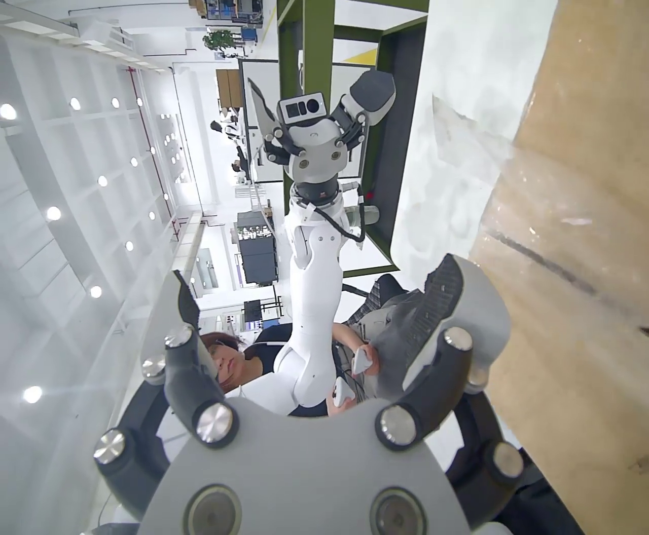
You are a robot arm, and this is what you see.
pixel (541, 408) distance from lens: 12 centimetres
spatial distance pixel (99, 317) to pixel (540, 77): 570 centimetres
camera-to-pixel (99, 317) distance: 408 centimetres
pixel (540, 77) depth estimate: 10 centimetres
